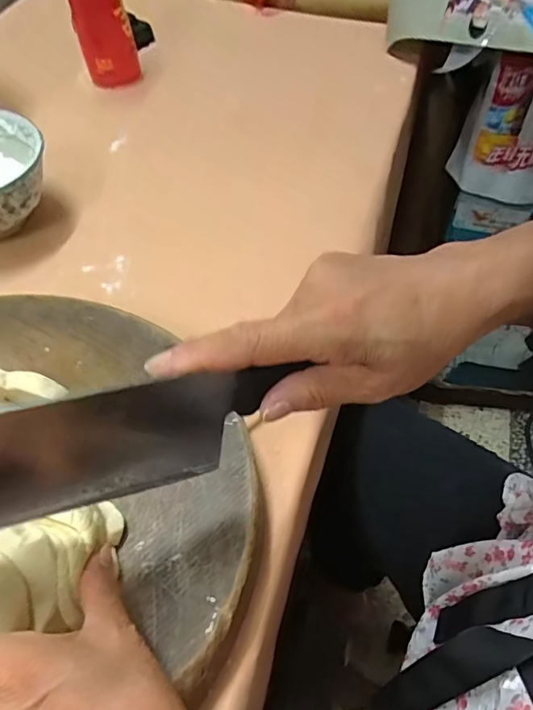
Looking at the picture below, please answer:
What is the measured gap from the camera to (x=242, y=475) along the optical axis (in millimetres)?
316

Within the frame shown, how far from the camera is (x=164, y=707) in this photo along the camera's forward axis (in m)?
0.199

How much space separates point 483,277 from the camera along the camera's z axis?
241mm

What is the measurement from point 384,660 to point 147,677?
0.832 meters

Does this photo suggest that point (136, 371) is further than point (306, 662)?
No

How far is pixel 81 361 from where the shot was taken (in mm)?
384

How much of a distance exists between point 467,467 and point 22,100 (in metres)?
0.709

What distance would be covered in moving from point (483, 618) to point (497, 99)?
727mm

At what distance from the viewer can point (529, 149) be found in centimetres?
78.5

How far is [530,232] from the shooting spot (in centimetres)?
26.3

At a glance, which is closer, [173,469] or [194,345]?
[194,345]

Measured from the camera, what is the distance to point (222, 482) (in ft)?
1.029

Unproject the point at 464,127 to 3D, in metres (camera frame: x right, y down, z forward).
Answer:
(0.305, -0.332, 0.832)

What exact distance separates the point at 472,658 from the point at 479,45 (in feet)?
2.401

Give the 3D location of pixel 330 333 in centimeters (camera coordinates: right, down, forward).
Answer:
(2.7, -0.7, 21.2)

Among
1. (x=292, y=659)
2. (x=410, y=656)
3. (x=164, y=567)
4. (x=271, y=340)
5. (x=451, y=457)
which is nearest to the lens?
(x=271, y=340)

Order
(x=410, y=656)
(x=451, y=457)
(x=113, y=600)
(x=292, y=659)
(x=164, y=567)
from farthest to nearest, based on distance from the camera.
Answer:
(x=292, y=659), (x=451, y=457), (x=410, y=656), (x=164, y=567), (x=113, y=600)

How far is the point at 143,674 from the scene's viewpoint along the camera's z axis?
0.209m

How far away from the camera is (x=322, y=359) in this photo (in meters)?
0.218

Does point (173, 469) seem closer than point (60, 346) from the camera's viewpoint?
Yes

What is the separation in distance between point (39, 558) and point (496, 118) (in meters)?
0.813

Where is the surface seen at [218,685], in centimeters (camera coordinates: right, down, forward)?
(-2.8, 19.0, 26.5)
